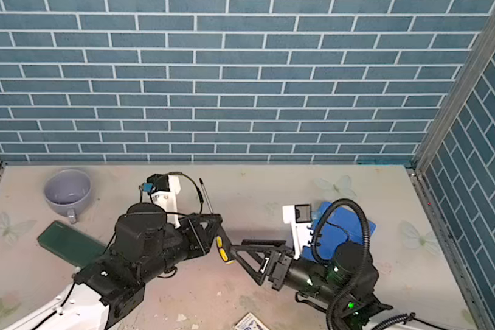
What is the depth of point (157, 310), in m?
0.959
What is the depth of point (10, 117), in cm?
114.9
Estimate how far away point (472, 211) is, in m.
1.051
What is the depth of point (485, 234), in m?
1.005
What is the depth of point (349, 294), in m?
0.663
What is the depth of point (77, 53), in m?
1.006
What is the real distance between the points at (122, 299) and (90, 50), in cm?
63.4
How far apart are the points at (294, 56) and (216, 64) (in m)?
0.177
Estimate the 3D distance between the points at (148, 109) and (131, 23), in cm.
23.4
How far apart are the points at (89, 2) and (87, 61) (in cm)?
14.3
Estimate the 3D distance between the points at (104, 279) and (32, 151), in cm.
75.6
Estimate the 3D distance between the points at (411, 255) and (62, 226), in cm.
83.0
